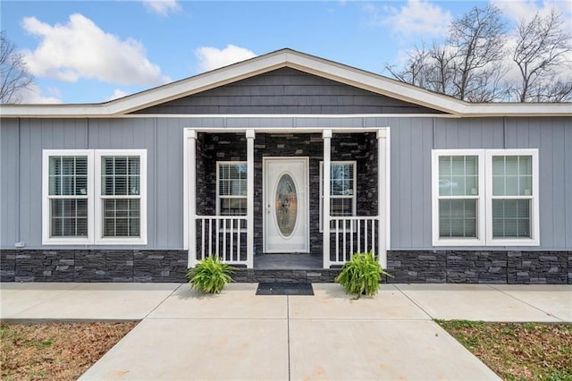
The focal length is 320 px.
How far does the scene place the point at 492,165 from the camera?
527 cm

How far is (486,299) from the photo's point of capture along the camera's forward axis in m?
4.51

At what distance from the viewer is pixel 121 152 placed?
530cm

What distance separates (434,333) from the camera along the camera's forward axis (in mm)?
3434

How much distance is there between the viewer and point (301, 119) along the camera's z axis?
17.4 feet

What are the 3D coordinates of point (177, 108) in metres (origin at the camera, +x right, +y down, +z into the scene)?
(-1.80, -1.36, 5.31)

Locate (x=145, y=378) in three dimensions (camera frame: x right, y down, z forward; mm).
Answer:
(-1147, 1533, 2602)

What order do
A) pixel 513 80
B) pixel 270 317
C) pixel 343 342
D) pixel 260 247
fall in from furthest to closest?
pixel 513 80
pixel 260 247
pixel 270 317
pixel 343 342

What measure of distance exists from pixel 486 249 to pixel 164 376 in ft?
16.6

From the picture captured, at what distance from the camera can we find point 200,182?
5.97m

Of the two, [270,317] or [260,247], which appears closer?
[270,317]

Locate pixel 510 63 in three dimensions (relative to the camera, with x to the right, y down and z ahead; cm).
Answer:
(1063, -598, 1511)

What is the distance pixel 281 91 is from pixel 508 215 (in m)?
4.28

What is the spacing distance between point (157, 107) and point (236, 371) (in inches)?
168

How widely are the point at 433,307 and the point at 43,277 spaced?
6078 mm

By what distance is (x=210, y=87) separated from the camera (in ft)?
17.2

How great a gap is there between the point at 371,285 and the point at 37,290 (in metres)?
5.04

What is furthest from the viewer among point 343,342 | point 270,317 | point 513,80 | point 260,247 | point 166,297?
point 513,80

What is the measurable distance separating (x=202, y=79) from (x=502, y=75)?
1585 centimetres

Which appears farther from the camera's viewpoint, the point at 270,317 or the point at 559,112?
the point at 559,112

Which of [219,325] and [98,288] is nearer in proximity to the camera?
[219,325]

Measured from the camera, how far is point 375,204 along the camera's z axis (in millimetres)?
5602

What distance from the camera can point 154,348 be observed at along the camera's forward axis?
10.2 ft
